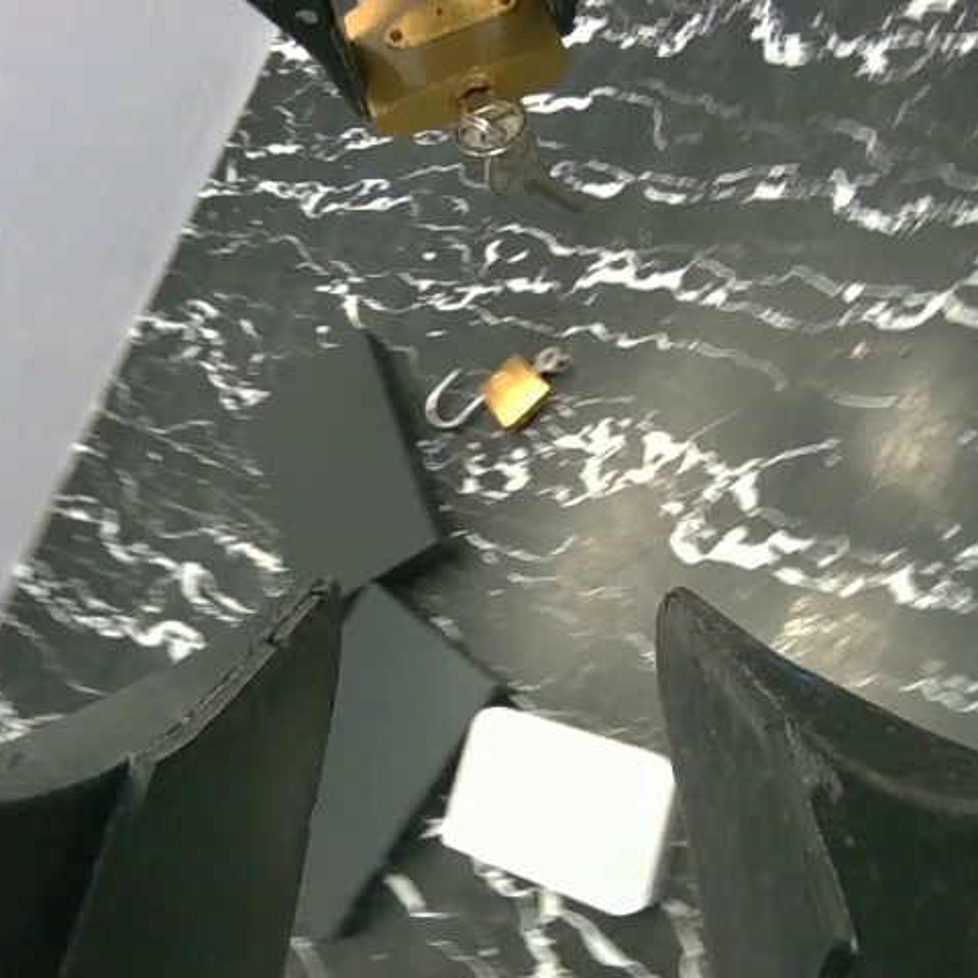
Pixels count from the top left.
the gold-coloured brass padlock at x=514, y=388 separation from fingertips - 36.1 centimetres
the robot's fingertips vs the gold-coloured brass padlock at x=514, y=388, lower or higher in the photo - lower
